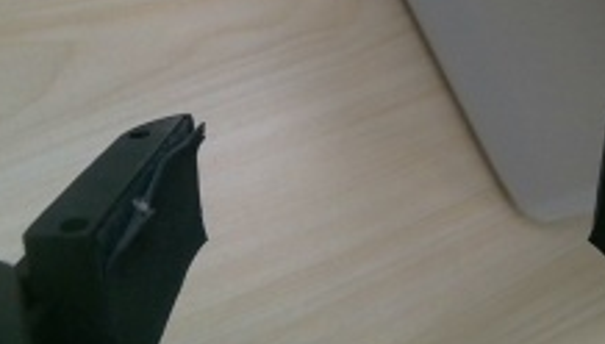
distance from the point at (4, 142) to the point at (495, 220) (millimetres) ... 182
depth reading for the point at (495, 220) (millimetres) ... 242
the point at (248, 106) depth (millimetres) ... 226
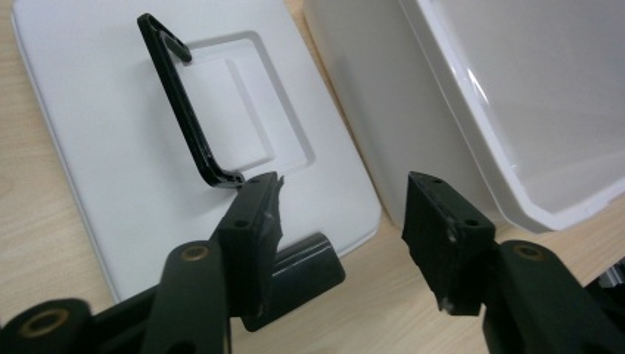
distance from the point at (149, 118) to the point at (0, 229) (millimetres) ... 104
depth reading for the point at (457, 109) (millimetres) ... 151
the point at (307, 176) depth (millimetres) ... 220
